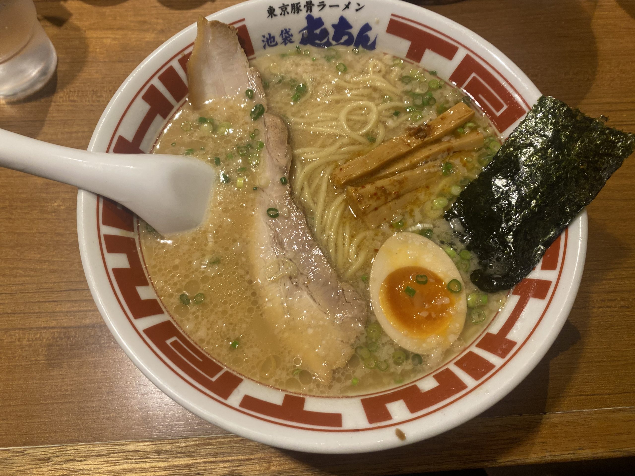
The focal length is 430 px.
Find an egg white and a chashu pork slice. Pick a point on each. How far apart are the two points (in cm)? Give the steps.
Egg white: pixel (432, 262), depth ≈ 18.5 cm
Chashu pork slice: pixel (286, 235), depth ≈ 19.0 cm
Gap in the image plane ≈ 6.4 cm
Depth gap = 19.0 − 18.5 = 0.5 cm
Distance = √(gap in the image plane² + depth gap²) = √(6.4² + 0.5²) = 6.4 cm
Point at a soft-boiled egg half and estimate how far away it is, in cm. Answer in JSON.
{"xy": [417, 294], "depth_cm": 17.9}
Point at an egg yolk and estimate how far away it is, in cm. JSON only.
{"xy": [416, 301], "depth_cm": 17.9}
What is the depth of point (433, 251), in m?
0.187
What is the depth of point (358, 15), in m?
0.202
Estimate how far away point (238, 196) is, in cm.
19.9
